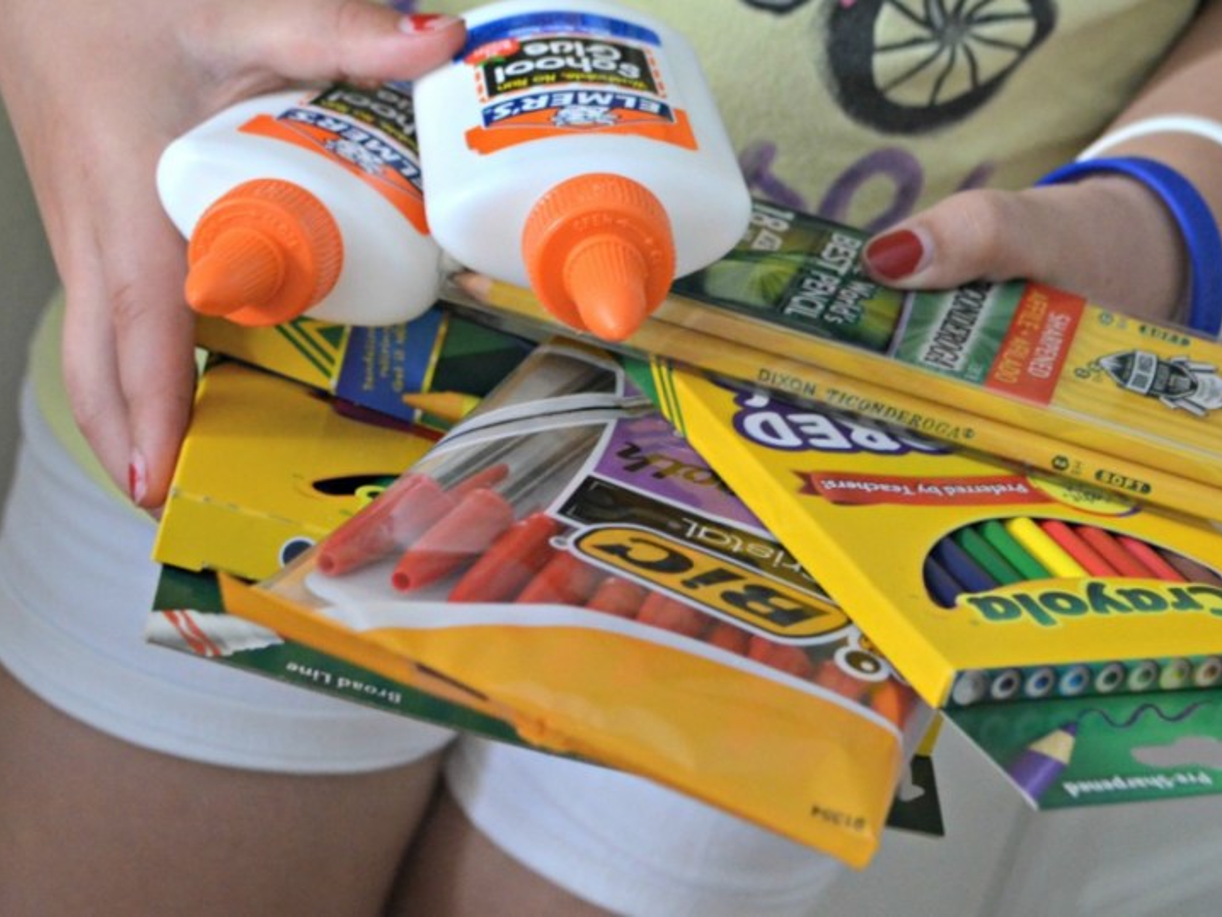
Operator: Looking at the white glue bottle at column 305, row 210, how wide is it?
Robot: 5.1 cm
Operator: Please tell me the depth of the blue bracelet as seen from the camera.
Robot: 52.0 cm
Operator: Estimate the camera's range to the white glue bottle at column 305, row 210.
Robot: 43.7 cm
